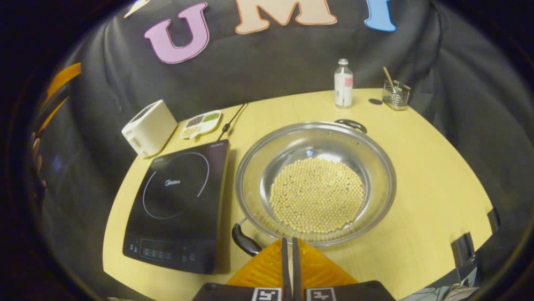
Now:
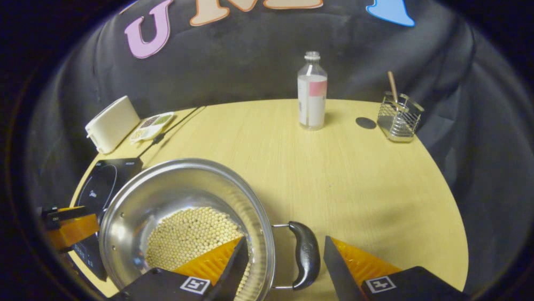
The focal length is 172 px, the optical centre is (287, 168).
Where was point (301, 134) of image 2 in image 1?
[340, 112]
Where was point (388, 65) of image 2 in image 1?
[380, 61]
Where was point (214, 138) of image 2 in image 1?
[279, 122]
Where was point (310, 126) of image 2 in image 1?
[345, 106]
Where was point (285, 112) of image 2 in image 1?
[321, 100]
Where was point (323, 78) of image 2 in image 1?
[350, 76]
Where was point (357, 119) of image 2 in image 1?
[369, 100]
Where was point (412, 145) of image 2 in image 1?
[408, 111]
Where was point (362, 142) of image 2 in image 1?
[378, 112]
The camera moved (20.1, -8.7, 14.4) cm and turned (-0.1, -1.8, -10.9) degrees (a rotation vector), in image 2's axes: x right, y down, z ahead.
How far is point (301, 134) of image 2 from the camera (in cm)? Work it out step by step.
Same point in image 1: (340, 112)
Lens distortion: too large to triangulate
Estimated depth ≈ 37.1 cm
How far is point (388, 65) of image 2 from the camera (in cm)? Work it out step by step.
Same point in image 1: (380, 61)
Lens distortion: too large to triangulate
Estimated depth ≈ 35.1 cm
